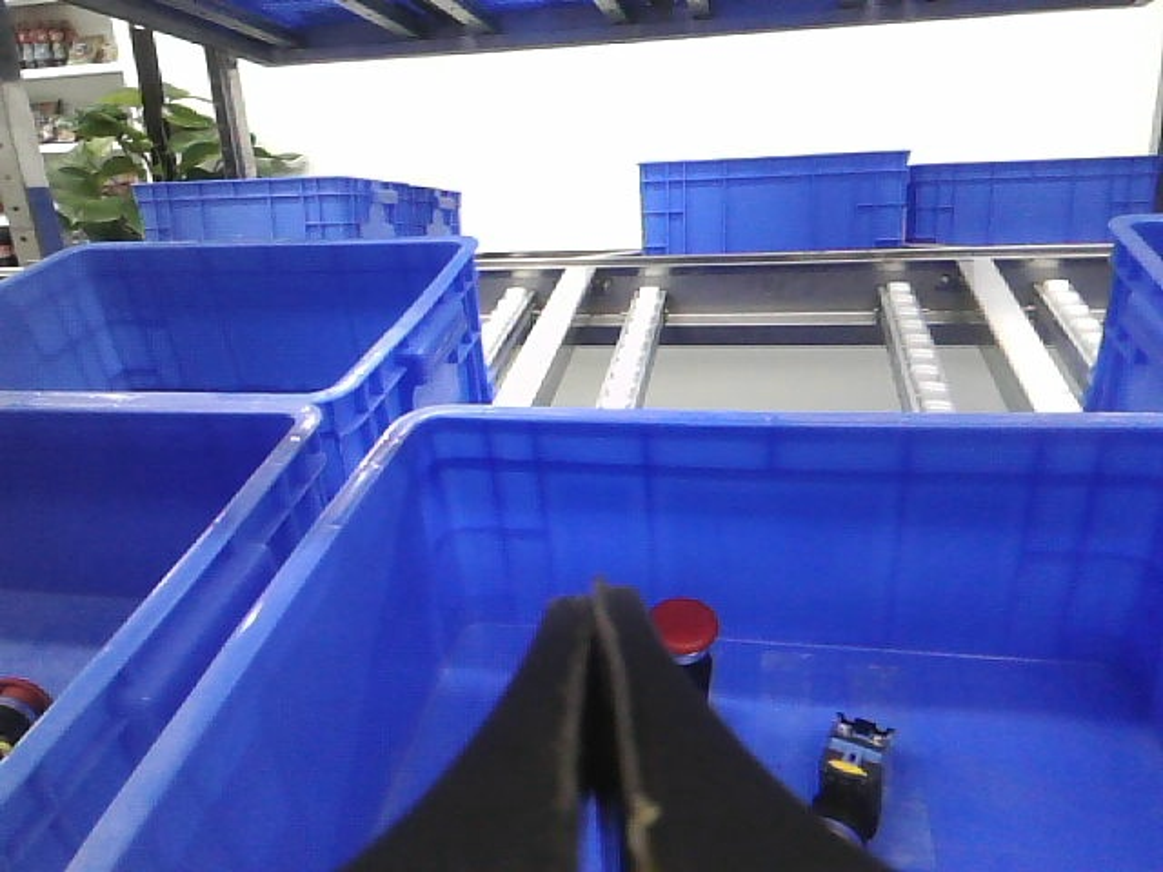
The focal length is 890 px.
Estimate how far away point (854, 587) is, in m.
0.52
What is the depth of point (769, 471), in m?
0.49
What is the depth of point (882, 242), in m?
1.45
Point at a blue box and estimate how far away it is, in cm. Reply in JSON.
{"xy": [1020, 200], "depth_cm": 168.0}
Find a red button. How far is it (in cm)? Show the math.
Position in the image: (687, 622)
Endpoints: (675, 598), (701, 650)
Size in the image = √((701 − 675)² + (650 − 598)²) = 58 px
Real size ≈ 3.2 cm
Distance from the camera = focal length × real size ÷ size in the image = 890 × 3.2 ÷ 58 = 49.1 cm
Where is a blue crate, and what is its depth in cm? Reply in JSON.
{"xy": [934, 576], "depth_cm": 50.9}
